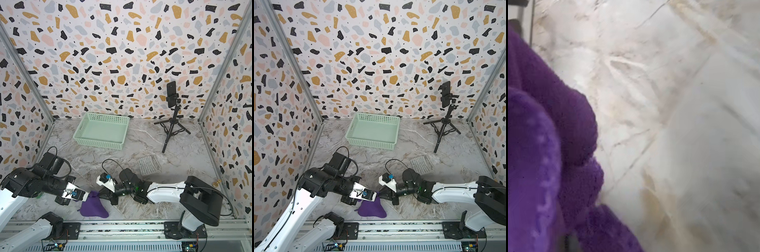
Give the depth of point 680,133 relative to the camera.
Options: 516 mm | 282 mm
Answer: 282 mm
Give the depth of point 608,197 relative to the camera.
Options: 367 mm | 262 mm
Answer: 262 mm
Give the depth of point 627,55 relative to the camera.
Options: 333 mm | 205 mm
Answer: 333 mm
